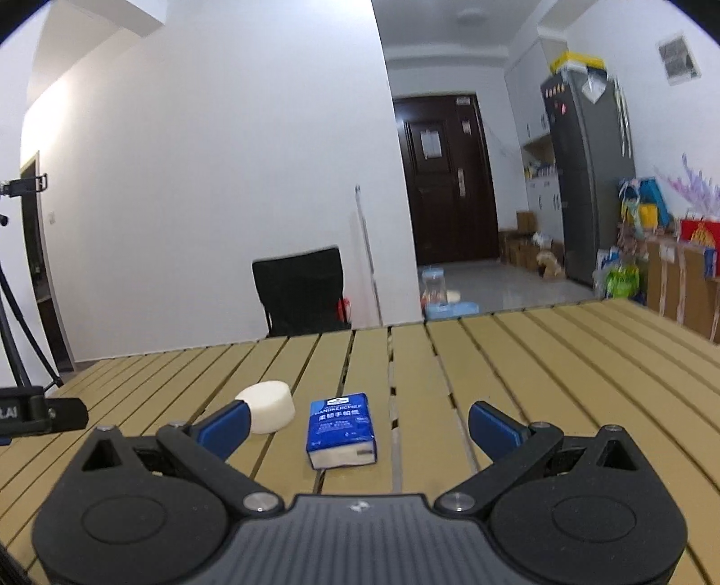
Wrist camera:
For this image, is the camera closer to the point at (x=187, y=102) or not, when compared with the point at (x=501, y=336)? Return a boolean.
false
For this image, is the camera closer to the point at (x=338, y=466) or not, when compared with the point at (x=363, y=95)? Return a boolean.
true
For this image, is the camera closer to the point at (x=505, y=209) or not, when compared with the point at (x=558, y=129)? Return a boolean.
false
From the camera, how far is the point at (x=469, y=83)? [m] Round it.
That's 3.2 metres.
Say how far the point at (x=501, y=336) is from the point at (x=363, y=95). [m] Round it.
Approximately 1.6 metres.
